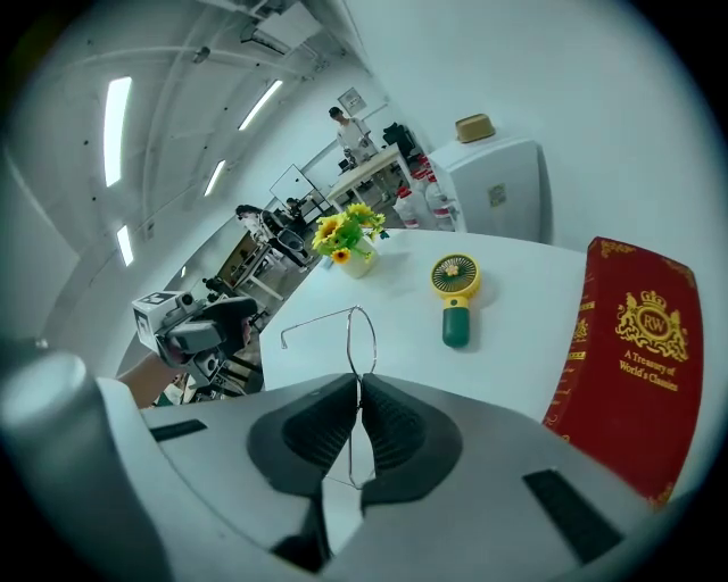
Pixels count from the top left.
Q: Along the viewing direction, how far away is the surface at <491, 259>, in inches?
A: From the lens, the surface at <491, 259> is about 10.1 inches away.
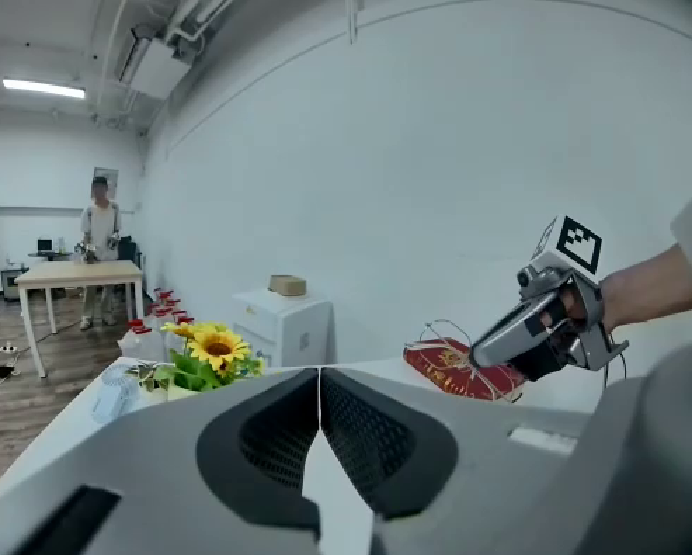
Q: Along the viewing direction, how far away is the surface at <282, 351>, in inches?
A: From the lens, the surface at <282, 351> is about 25.8 inches away.
